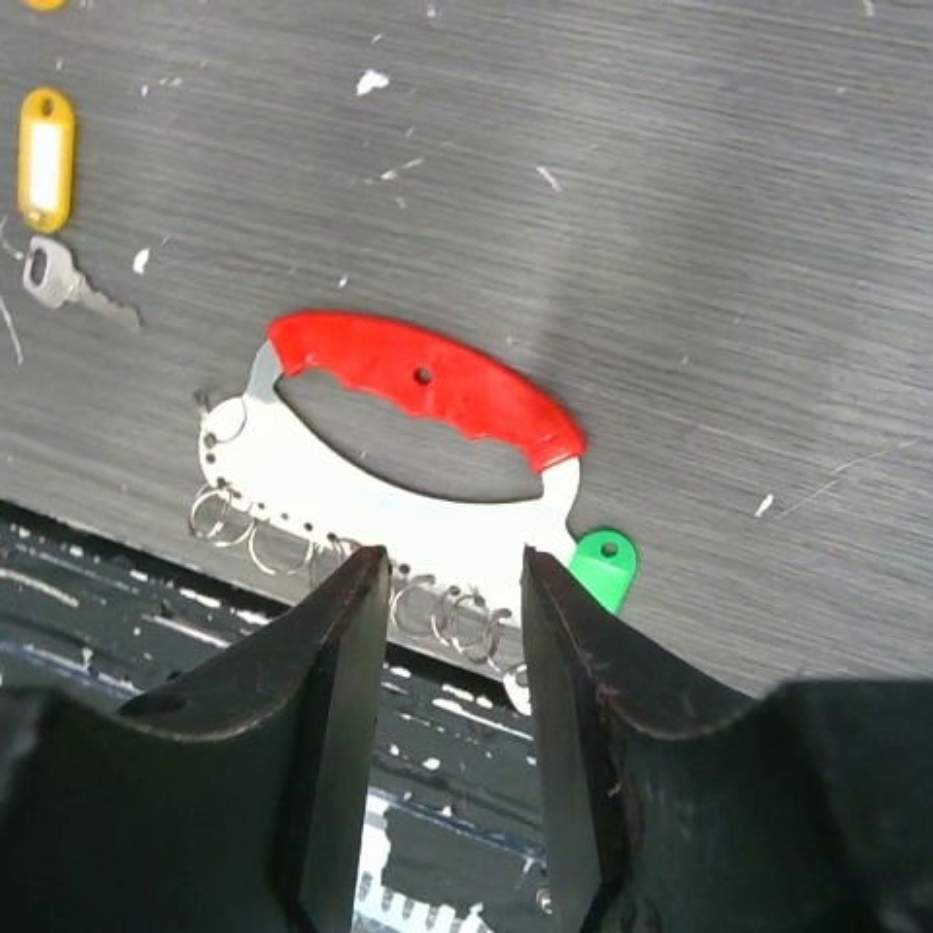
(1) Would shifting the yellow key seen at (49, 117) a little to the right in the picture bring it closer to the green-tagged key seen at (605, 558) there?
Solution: Yes
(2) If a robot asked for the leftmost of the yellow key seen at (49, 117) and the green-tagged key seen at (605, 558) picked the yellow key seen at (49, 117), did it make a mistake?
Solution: No
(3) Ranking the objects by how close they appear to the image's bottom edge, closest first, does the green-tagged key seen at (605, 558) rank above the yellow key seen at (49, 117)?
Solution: Yes
